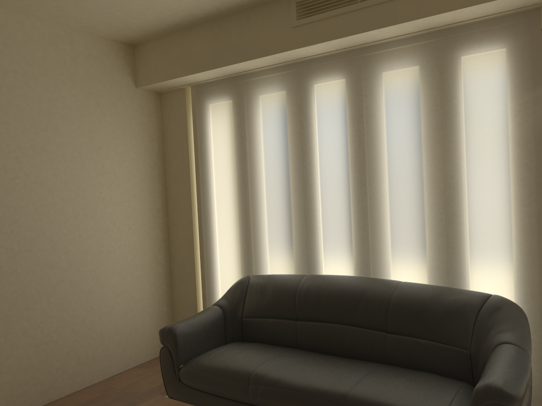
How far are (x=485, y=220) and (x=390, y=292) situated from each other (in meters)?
0.77

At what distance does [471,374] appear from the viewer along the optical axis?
2.73 meters

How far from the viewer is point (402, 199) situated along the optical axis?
11.0 feet

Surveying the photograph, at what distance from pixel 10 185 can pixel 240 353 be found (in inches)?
82.0

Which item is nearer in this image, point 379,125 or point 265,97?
point 379,125

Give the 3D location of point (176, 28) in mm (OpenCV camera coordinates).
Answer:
(-812, -1499, 4034)

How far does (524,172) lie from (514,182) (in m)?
0.08

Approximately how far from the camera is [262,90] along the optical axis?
3.98 meters

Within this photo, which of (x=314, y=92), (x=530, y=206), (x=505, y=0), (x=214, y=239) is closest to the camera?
(x=505, y=0)

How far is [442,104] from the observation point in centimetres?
316

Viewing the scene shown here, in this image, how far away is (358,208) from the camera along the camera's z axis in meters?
3.54

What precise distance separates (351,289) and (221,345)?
44.2 inches

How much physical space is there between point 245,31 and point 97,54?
1378 millimetres

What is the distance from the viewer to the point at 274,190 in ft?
13.0

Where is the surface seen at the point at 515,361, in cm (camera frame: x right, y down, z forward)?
(125, 81, 239)

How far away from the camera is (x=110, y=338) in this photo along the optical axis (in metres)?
4.14

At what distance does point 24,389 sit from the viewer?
3510mm

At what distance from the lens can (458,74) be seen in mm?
3094

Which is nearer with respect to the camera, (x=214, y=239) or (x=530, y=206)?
(x=530, y=206)

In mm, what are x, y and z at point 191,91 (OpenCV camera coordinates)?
(-757, -1063, 4458)

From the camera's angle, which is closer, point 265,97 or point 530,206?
point 530,206

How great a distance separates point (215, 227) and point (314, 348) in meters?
1.55

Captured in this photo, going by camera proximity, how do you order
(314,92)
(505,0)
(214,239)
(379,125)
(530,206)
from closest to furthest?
1. (505,0)
2. (530,206)
3. (379,125)
4. (314,92)
5. (214,239)
